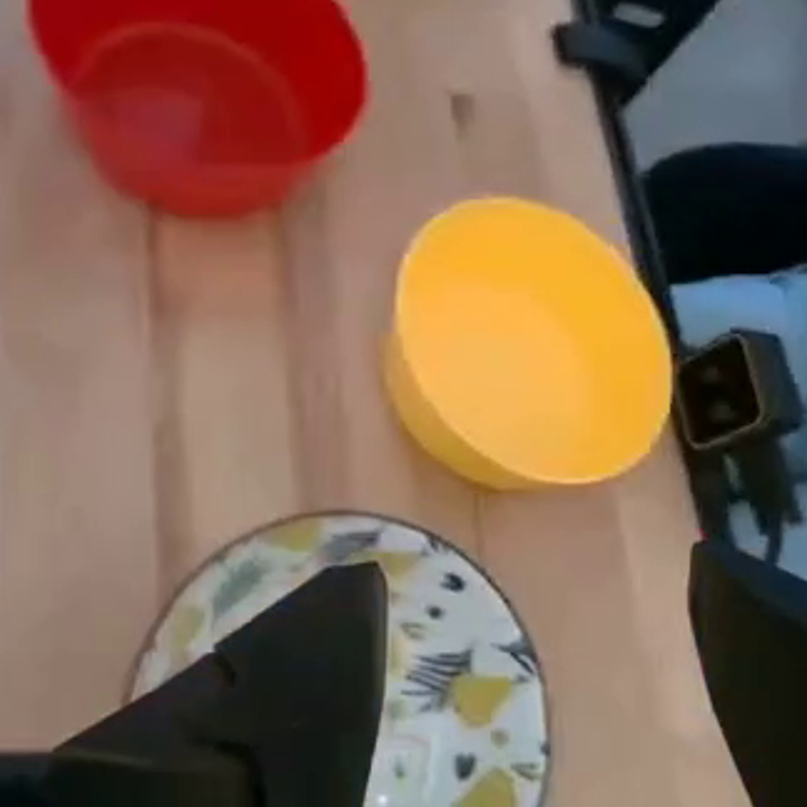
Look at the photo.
<question>In the approach direction, what's the distance between the fingertips and the yellow bowl at pixel <526, 349>?</question>
<answer>approx. 9.7 in</answer>
